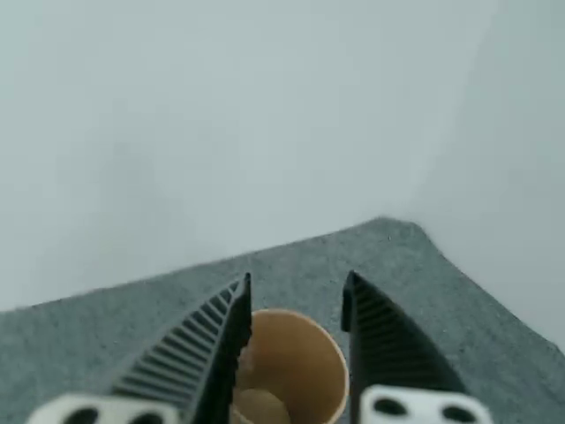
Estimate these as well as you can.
is the camera less than 22 cm away from the pale wall @ (221, 115)

No

I need to know if the spot at pixel (479, 276) is closer than 120 cm to the camera.

Yes

Let me know the depth of the spot at pixel (198, 274).

49.8 cm

Give me the range from the camera to the spot at pixel (360, 205).

60.4 cm

Am I right that the spot at pixel (327, 116) is closer to the camera than the spot at pixel (250, 82), or not?

No

Is the spot at pixel (388, 154) at less than 100 cm from the camera?

Yes

Please estimate how far the spot at pixel (479, 276) lies from the pale wall @ (221, 115).

43.9 cm

